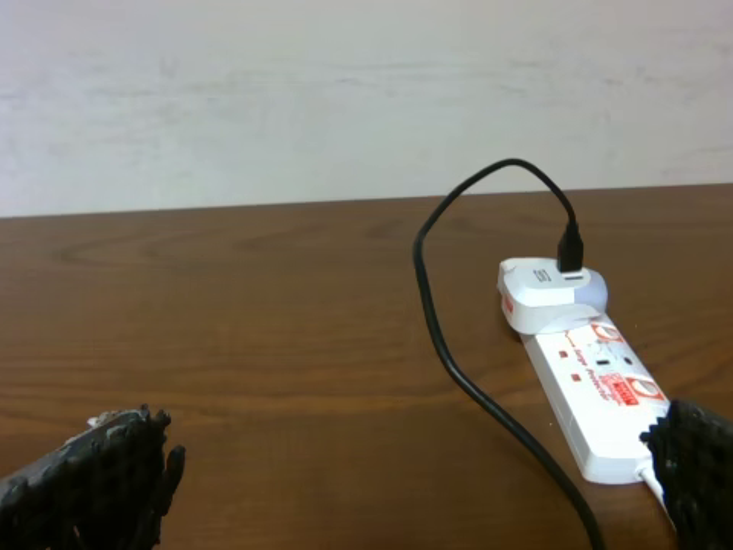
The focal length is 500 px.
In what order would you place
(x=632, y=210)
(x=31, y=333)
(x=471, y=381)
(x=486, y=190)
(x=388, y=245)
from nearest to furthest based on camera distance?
(x=471, y=381) → (x=31, y=333) → (x=388, y=245) → (x=632, y=210) → (x=486, y=190)

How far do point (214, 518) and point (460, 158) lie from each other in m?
0.46

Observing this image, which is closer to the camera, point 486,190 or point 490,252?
point 490,252

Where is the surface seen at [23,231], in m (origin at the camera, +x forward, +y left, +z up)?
(0.585, 0.388, 0.050)

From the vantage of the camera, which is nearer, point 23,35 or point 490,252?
point 490,252

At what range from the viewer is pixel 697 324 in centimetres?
36.9

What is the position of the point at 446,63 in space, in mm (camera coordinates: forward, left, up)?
(534, -88, 231)

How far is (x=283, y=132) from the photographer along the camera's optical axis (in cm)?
57.2

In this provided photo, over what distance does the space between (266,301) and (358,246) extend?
0.12 meters

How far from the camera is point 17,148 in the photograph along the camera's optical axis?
0.58m

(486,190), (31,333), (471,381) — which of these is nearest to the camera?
(471,381)

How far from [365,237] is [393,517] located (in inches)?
12.36

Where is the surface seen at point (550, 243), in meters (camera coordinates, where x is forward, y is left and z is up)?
(0.487, -0.186, 0.031)

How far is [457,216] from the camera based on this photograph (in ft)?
1.81

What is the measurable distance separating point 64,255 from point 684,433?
57.8cm

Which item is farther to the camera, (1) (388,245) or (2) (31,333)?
(1) (388,245)

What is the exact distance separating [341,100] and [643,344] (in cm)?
39.4

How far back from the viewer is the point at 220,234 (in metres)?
0.55

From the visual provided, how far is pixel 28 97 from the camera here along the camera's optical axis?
0.55 metres

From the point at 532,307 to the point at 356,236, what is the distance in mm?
244

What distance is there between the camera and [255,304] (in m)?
0.43

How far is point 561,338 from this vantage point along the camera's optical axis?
0.33 meters

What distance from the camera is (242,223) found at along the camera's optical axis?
570mm
